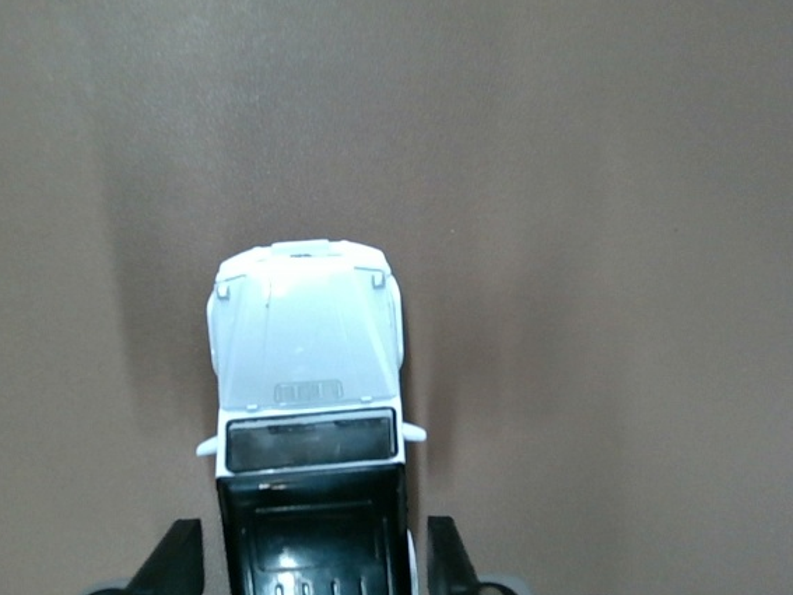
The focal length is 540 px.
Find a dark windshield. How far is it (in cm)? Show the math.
Location: (332, 436)
Opposite edges: (227, 447), (393, 433)
Span in pixels = sqrt((393 - 227)^2 + (447 - 433)^2) = 167 px
Actual span ≈ 3.9 cm
Depth = focal length * actual span / span in pixels = 540 * 3.9 / 167 = 12.6 cm
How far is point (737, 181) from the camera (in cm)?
16.3
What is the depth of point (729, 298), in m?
0.169
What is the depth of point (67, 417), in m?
0.168
